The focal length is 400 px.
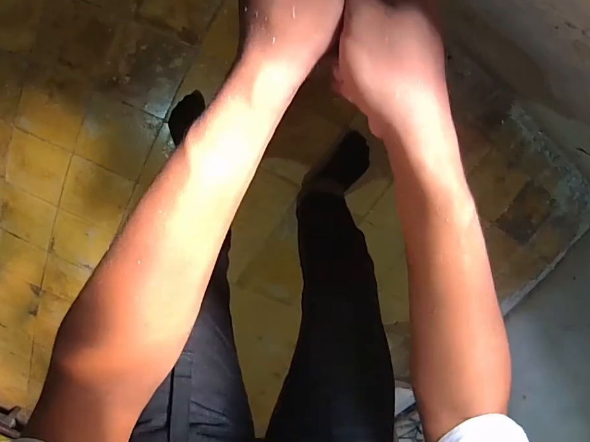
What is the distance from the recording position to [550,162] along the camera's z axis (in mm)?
1075

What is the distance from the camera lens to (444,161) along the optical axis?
20.5 cm

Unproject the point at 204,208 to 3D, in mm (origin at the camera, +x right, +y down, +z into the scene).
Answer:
(-51, -7, 223)

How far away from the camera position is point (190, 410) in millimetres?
458

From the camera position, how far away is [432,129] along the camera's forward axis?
0.654 ft

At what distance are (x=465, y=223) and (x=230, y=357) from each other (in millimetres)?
464

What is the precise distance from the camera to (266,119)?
21.7 centimetres

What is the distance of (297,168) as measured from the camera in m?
1.09

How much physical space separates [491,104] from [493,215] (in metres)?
0.38

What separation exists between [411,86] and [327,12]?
0.06 metres

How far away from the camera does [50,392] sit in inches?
8.18

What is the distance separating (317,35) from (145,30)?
2.566 ft

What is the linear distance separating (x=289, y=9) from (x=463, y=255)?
0.17 metres

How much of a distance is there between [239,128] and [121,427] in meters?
0.21

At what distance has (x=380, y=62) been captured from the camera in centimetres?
18.8

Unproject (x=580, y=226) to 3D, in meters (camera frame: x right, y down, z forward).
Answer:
(1.082, 0.025, 1.237)

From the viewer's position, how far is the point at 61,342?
222 mm

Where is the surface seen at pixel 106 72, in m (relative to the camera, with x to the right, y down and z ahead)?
(-0.446, -0.360, 0.847)
